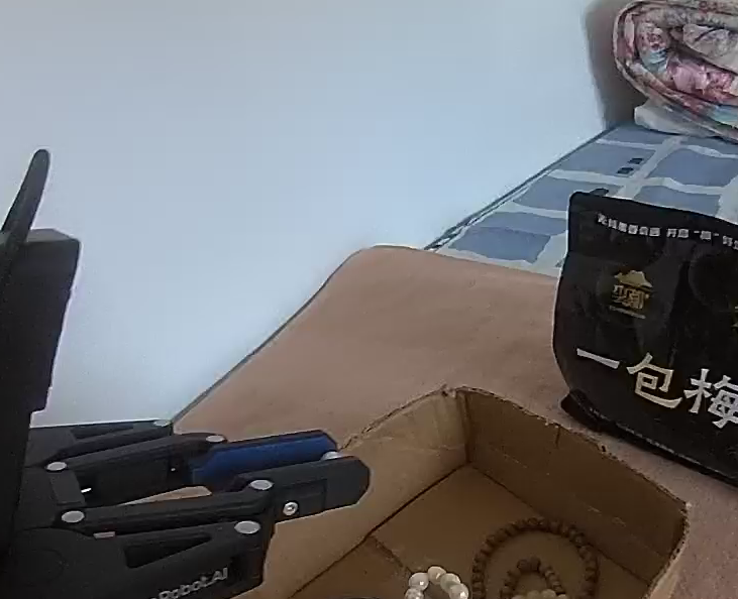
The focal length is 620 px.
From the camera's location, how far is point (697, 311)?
1.020 ft

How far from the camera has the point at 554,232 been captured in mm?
692

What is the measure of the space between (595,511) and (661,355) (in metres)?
0.10

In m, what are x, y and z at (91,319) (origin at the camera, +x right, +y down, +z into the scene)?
(-0.218, 0.005, 0.458)

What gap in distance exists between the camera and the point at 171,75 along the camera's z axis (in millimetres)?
473

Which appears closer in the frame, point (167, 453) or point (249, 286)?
point (167, 453)

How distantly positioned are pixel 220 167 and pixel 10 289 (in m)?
0.42

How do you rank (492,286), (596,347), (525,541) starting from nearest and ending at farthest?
(525,541) → (596,347) → (492,286)

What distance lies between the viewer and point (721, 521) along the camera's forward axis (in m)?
0.29

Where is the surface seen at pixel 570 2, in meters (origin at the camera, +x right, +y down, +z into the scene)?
(0.308, -0.514, 0.914)

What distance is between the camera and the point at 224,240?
1.778ft

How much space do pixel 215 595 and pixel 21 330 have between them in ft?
0.28

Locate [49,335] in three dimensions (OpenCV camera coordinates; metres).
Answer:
(-0.073, 0.004, 0.130)

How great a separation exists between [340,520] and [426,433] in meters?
0.07

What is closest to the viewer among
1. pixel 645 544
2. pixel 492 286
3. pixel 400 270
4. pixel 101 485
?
pixel 101 485

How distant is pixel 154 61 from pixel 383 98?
26.8 centimetres

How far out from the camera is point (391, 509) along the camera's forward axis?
0.35 m

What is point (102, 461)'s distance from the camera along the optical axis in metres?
0.20

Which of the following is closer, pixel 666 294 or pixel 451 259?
pixel 666 294

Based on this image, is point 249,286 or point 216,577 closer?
point 216,577

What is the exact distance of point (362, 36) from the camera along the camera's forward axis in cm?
61.8

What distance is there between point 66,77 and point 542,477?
430 mm

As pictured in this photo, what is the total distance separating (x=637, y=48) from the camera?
92.5cm
